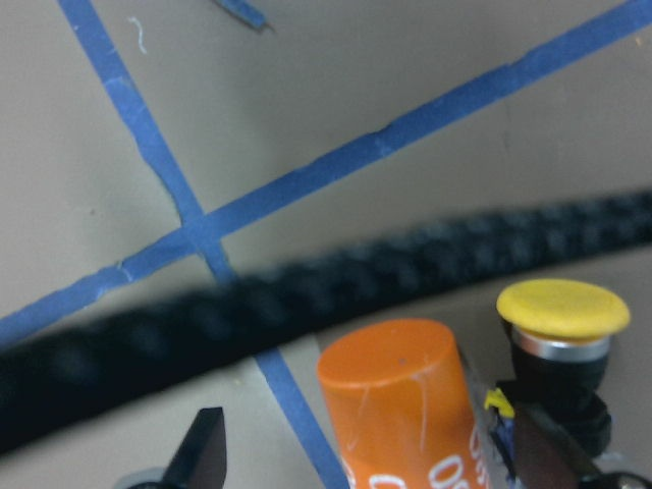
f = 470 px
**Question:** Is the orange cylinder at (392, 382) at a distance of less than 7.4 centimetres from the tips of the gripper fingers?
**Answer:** Yep.

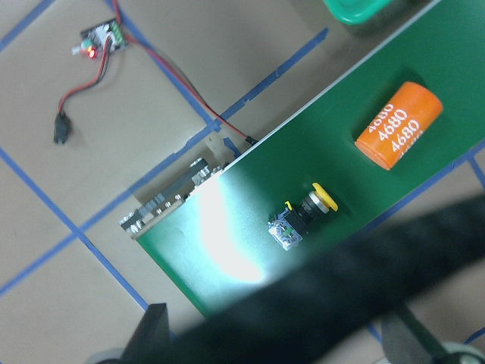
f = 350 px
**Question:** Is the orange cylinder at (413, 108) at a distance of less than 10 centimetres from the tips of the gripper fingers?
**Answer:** Nope.

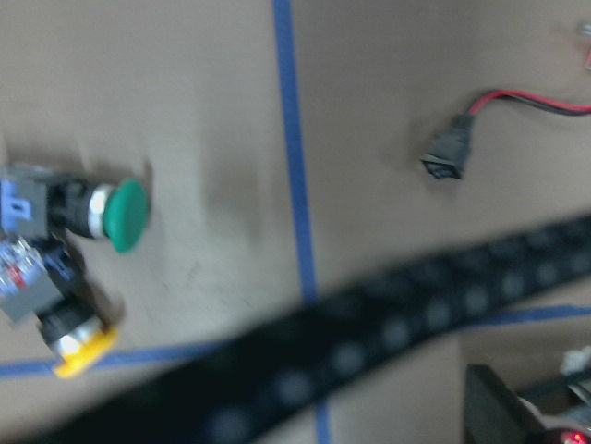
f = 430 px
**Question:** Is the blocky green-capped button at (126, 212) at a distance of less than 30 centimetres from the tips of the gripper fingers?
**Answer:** Yep.

